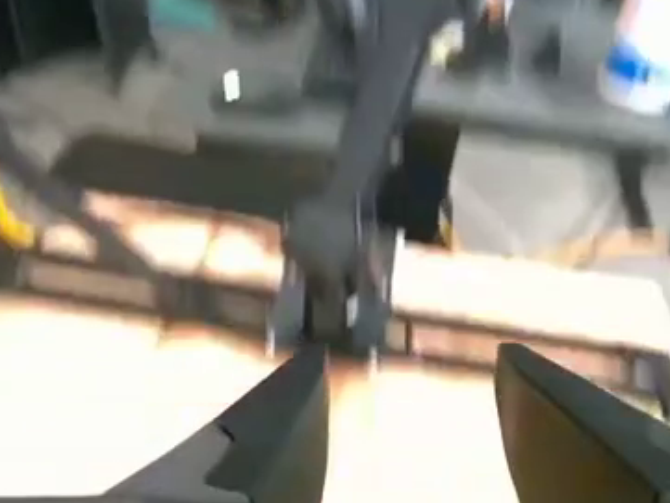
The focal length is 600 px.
Query: Please give distance of the surface at column 186, row 451 from the surface at column 284, row 427.
Result: approximately 12 mm
Query: What's the distance from my viewpoint to the surface at column 284, row 427?
Result: approximately 72 mm
Query: How far does the camera sit from the surface at column 602, row 242?
Result: approximately 2203 mm
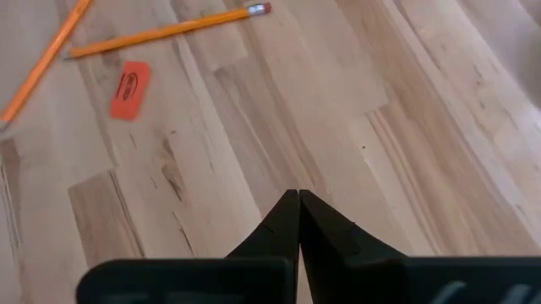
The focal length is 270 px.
Query: Please give distance of the surface at column 12, row 56 from the surface at column 405, row 139.
Result: approximately 341 mm
Query: What's the distance from my viewpoint to the surface at column 390, row 52?
Result: approximately 221 mm
Query: How far does the camera sit from the surface at column 12, row 56?
Result: approximately 240 mm
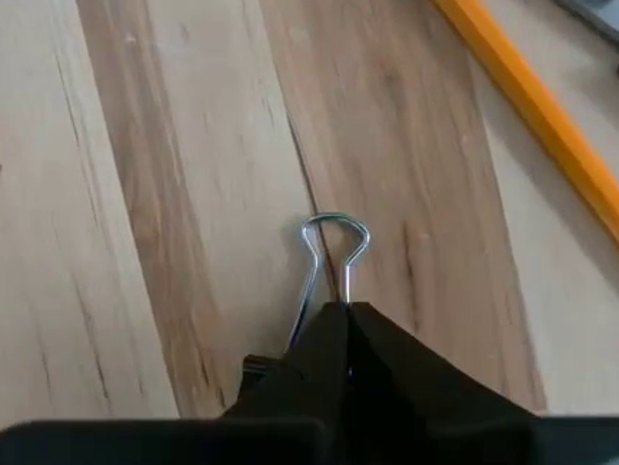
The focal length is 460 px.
Query: Please give distance of the surface at column 513, row 387 from the surface at column 400, row 226.
Result: approximately 44 mm
Query: What's the distance from my viewpoint to the surface at column 219, row 173?
Result: approximately 107 mm
Query: How far does the camera sit from the surface at column 79, row 206?
Result: approximately 110 mm
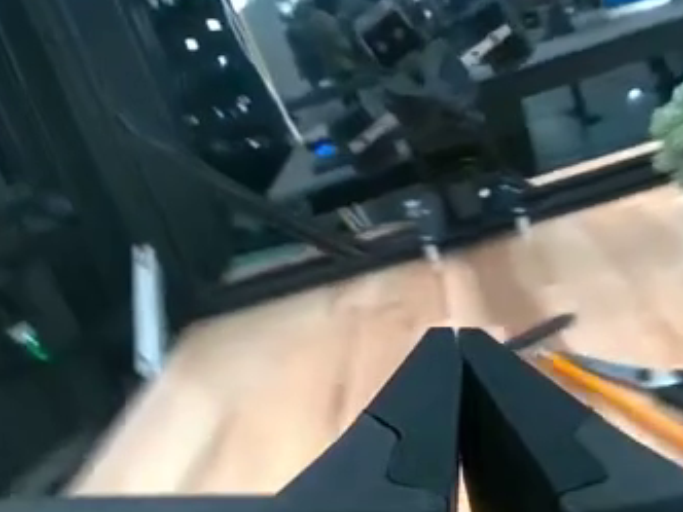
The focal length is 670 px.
Query: Please give distance of the surface at column 196, row 251 from the surface at column 507, row 317.
Result: approximately 433 mm
Query: What's the distance from my viewpoint to the surface at column 644, row 54?
Result: approximately 979 mm
Query: How far does the camera sit from the surface at column 252, row 381?
Result: approximately 606 mm
